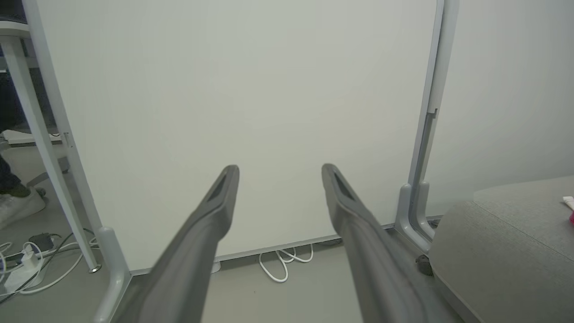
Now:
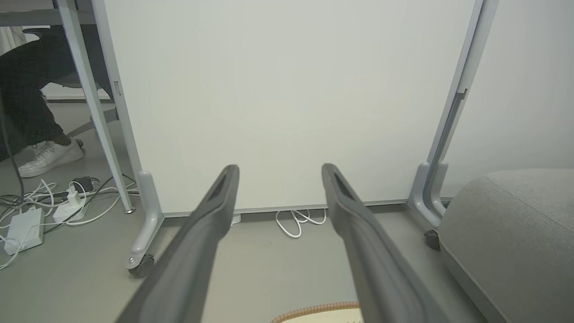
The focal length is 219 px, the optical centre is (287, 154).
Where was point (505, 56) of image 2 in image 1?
[468, 75]
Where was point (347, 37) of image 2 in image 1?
[314, 70]
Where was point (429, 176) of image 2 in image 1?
[412, 197]
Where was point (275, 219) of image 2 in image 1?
[258, 261]
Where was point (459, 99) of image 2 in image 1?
[431, 119]
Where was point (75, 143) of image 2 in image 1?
[35, 193]
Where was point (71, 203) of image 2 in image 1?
[26, 266]
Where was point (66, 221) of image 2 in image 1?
[20, 290]
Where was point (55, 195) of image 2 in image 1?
[8, 259]
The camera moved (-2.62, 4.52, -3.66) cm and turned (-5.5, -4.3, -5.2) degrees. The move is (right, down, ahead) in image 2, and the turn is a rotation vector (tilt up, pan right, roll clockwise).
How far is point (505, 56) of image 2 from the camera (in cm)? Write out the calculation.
Match in image 1: (468, 75)
Lens distortion: too large to triangulate
Depth ~ 65.4 cm
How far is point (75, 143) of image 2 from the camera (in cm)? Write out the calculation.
Match in image 1: (35, 193)
Lens distortion: too large to triangulate
Depth ~ 124.2 cm
